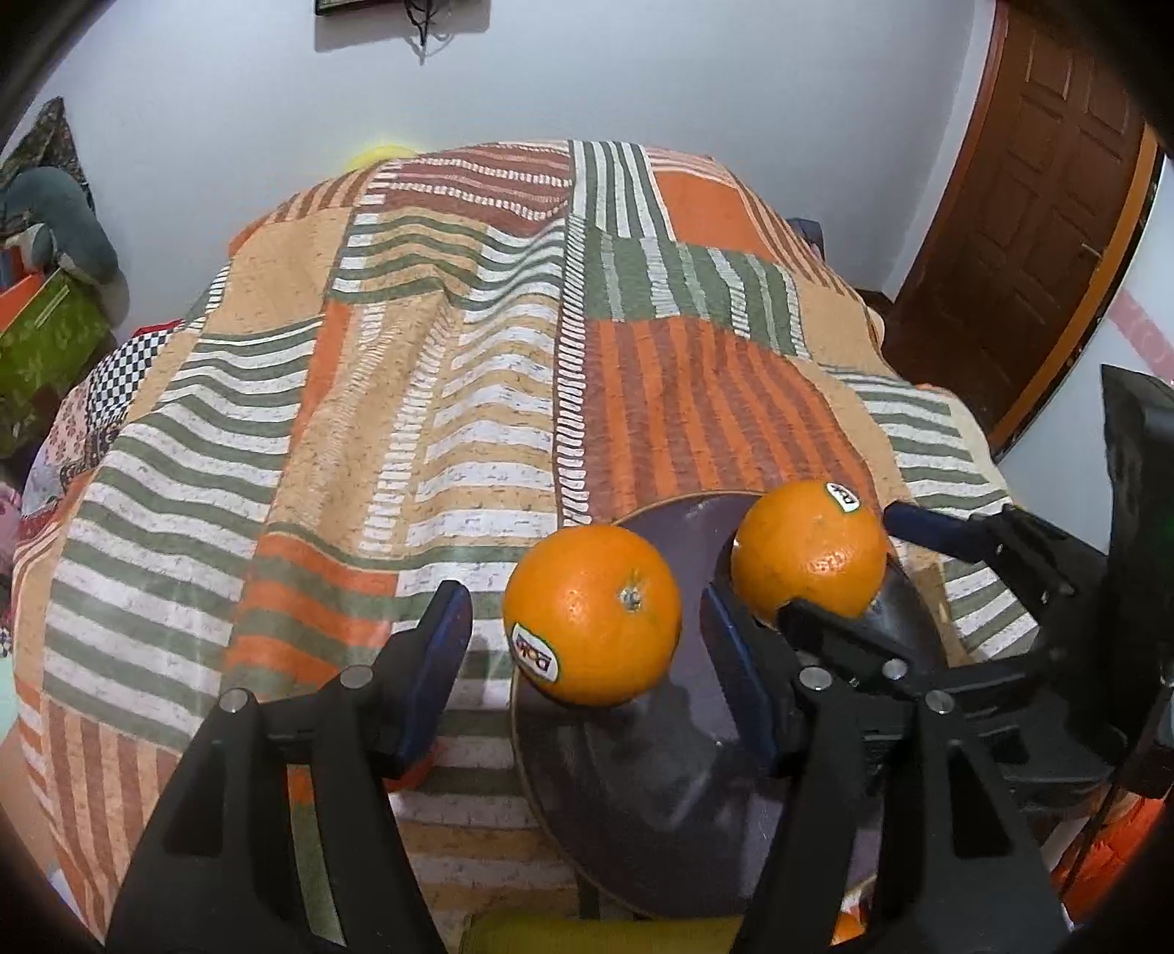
1. Any idea how wide the large orange seen at (593,601) is?
58 mm
2. Estimate the distance from the camera to the dark round plate.
132 mm
3. Which is closer to where the photo was taken from, the large orange seen at (593,601) or the striped patchwork bedspread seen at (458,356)?
The large orange
